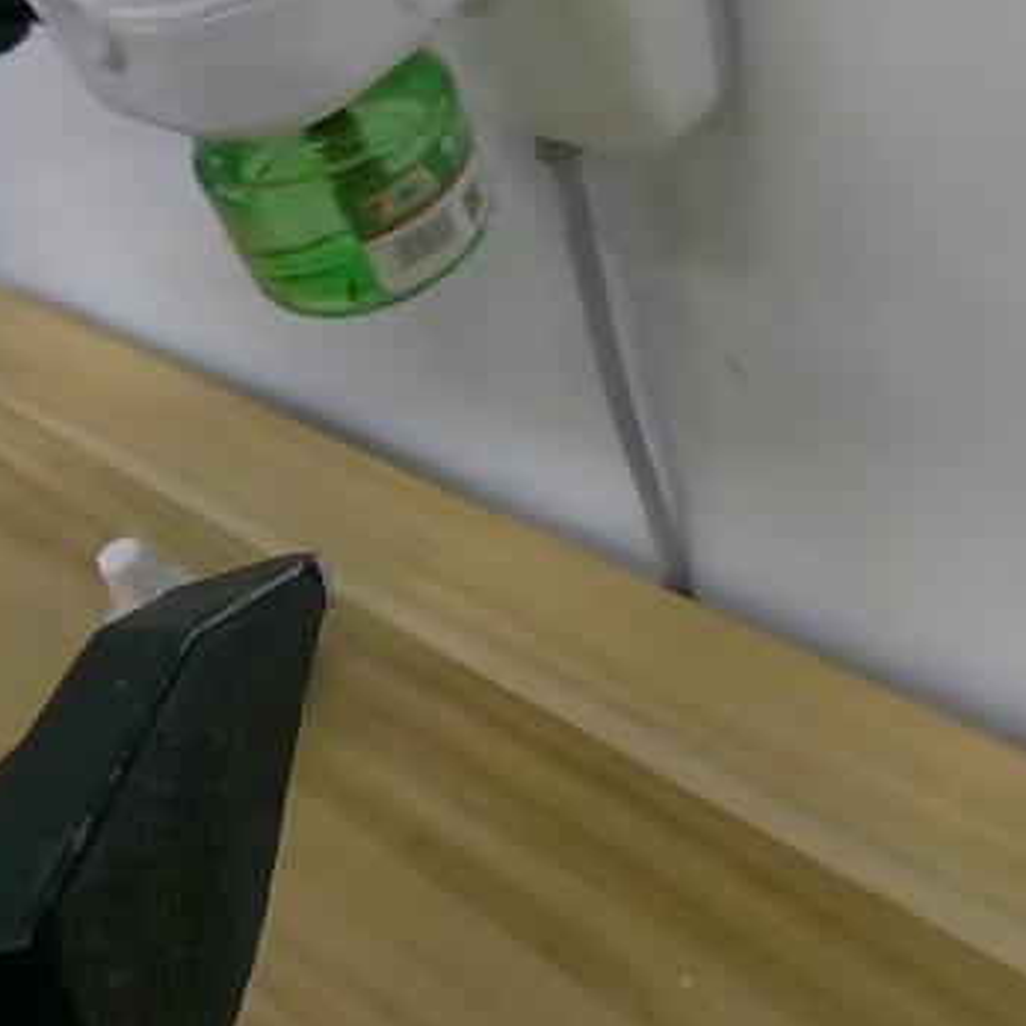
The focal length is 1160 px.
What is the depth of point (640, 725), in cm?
32.8
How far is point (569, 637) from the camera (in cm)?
35.4
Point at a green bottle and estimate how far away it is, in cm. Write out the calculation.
Position in the image: (350, 214)
Opposite edges: (238, 248), (472, 150)
Size in pixels = sqrt((472 - 238)**2 + (248 - 150)**2) = 254 px
Real size ~ 3.9 cm
Distance = focal length * real size / size in pixels = 1160 * 3.9 / 254 = 17.8 cm
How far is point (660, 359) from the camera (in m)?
0.34
